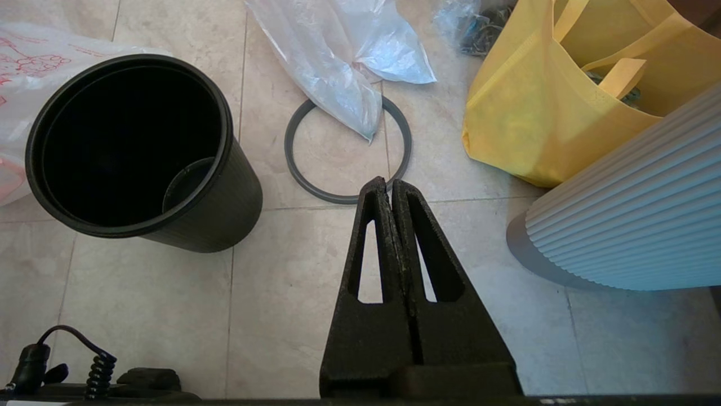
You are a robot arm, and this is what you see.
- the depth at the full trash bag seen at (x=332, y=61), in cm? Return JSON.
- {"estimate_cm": 65}
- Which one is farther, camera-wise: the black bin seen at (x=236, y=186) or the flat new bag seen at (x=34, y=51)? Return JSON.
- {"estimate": "flat new bag"}
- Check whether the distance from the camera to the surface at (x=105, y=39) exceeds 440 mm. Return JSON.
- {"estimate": true}
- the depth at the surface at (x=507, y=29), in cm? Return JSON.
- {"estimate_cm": 57}
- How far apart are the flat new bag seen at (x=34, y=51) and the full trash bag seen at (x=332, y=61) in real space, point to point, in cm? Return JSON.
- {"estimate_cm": 63}
